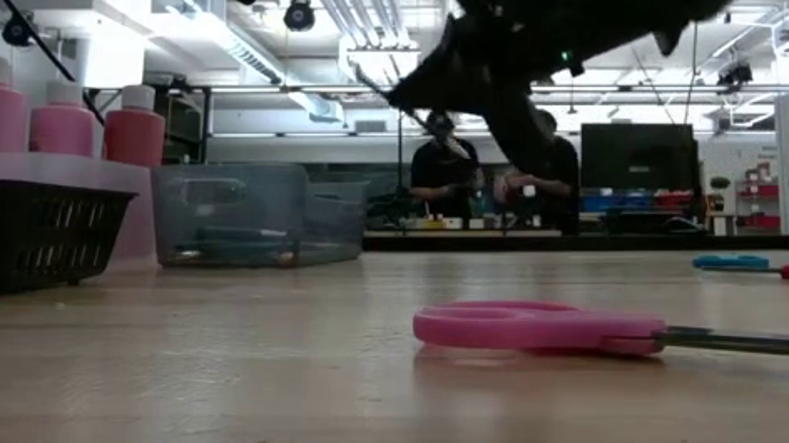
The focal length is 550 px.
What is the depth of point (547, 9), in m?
0.375
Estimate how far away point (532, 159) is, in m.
0.366
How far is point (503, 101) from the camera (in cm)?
34.1
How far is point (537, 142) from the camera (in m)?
0.356
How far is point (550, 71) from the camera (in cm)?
39.9
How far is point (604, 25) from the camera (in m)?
0.376
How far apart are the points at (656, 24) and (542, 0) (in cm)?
8.1
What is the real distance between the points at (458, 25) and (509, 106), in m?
0.113
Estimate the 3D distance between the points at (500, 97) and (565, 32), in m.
0.076
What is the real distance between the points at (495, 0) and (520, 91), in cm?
5.8
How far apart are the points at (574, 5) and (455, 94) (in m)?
0.107
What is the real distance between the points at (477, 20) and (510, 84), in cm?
8.3
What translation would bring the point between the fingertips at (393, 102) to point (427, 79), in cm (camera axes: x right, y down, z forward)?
2.7, -1.8, -0.6
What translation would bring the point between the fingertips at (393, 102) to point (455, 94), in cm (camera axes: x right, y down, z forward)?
4.9, -0.5, -1.6
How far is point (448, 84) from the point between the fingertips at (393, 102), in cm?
5.6
